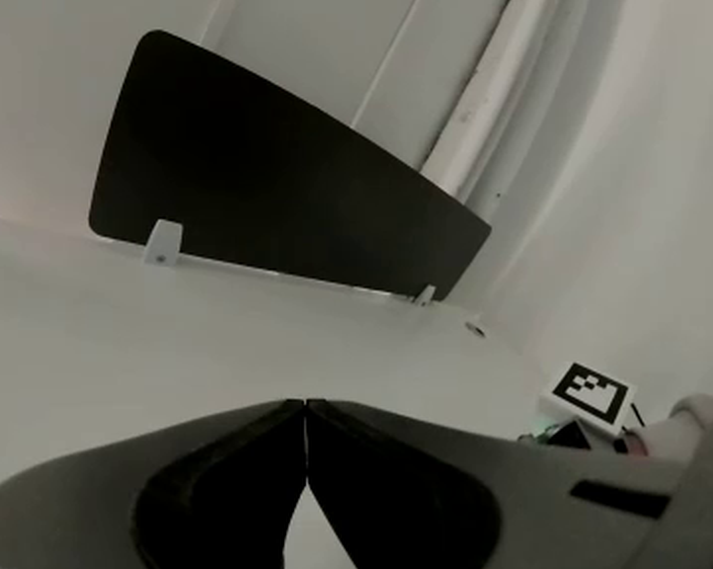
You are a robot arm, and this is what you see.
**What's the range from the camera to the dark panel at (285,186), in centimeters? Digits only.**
38.6

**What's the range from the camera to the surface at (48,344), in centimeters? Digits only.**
16.5

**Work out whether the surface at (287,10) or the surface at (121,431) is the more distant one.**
surface at (287,10)

